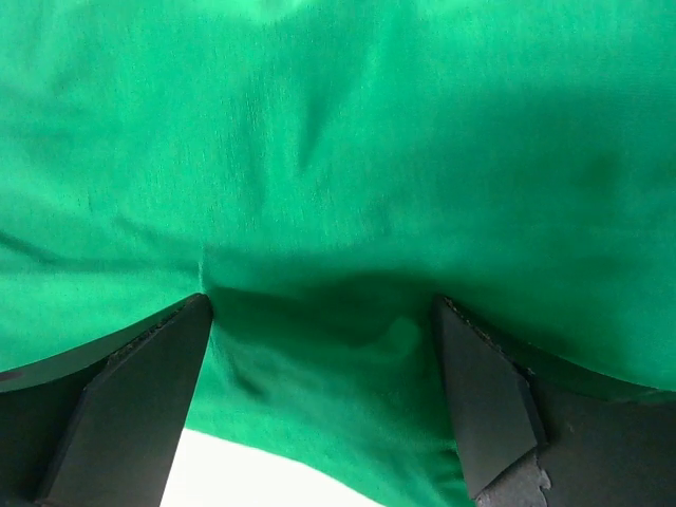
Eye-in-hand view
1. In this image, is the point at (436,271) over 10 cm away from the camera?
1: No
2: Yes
2
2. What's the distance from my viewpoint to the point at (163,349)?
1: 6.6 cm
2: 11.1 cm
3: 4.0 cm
2
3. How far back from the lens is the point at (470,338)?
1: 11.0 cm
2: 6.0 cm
1
